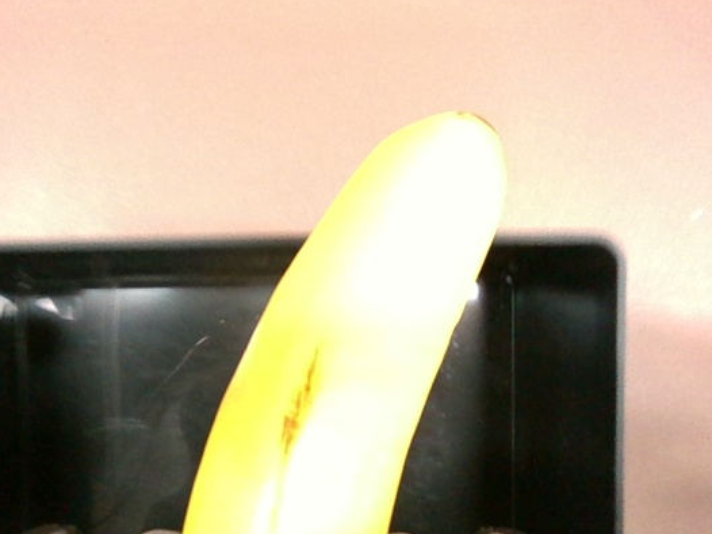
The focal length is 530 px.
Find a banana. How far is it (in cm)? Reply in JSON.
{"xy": [340, 389], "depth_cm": 9.9}
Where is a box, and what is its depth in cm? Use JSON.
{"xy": [16, 404], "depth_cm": 30.5}
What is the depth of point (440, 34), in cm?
31.2
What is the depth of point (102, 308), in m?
0.318
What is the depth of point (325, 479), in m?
0.096
